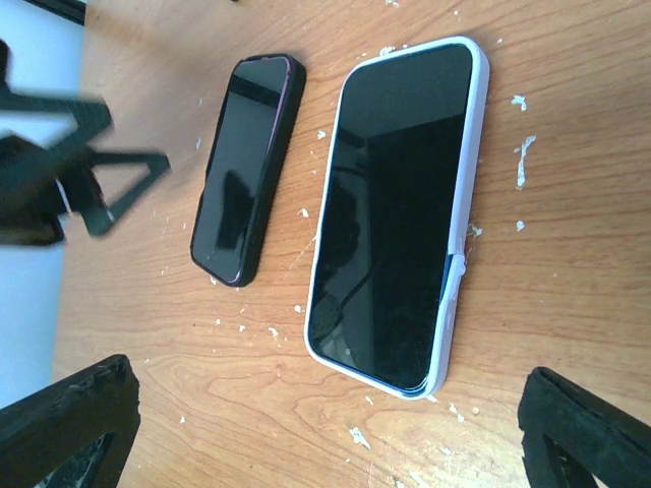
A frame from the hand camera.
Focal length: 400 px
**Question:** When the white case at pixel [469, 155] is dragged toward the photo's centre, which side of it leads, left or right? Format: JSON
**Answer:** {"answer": "left"}

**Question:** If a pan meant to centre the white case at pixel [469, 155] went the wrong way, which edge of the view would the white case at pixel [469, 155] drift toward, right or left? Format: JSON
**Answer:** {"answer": "right"}

